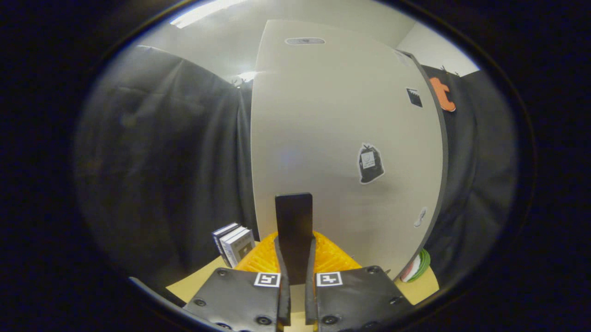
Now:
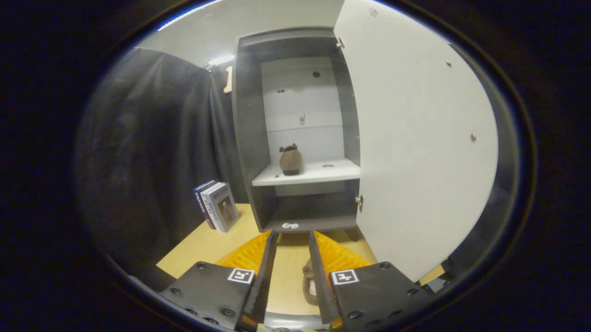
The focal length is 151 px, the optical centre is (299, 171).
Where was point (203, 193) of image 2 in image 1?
[222, 240]
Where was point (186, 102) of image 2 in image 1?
[209, 124]
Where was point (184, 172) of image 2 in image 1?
[202, 207]
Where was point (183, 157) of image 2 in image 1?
[202, 189]
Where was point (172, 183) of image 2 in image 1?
[187, 219]
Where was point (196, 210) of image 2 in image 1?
[213, 247]
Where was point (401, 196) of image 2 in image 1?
out of view
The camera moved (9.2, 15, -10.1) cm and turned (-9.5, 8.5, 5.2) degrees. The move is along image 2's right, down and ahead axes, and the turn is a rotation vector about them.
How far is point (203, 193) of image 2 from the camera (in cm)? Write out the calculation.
Match in image 1: (222, 240)
Lens distortion: too large to triangulate
Depth by eye ≈ 55.5 cm
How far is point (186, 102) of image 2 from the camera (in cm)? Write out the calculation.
Match in image 1: (209, 124)
Lens distortion: too large to triangulate
Depth by eye ≈ 66.2 cm
